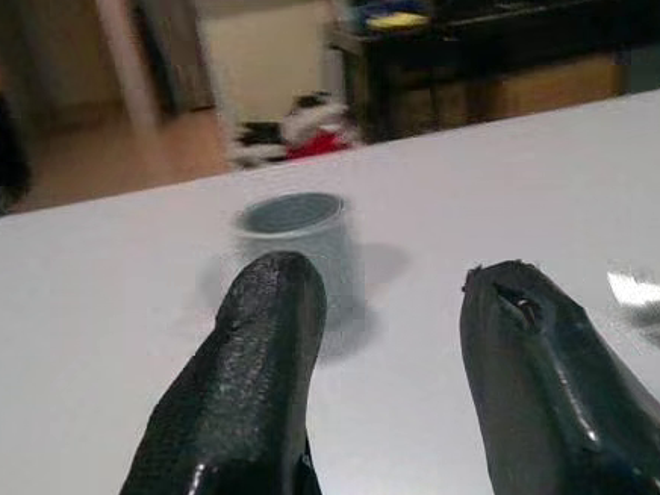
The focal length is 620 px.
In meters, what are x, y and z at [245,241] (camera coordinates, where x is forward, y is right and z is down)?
(0.405, -0.054, -0.004)

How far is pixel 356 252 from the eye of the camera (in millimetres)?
508

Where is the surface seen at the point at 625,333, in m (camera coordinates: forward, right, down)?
(0.354, 0.171, 0.050)

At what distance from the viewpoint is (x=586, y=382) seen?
0.214ft

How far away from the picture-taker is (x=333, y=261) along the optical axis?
1.378ft

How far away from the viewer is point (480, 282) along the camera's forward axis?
9.5 centimetres

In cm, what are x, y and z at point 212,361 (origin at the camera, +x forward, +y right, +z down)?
(7.1, -1.3, 1.3)

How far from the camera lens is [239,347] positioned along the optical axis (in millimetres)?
70

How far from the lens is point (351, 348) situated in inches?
15.27

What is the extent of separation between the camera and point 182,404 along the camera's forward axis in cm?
6.6

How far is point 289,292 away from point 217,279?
431 millimetres

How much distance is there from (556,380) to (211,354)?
0.04m

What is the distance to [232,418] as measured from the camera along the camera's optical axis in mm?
61

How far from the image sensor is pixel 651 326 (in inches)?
14.00
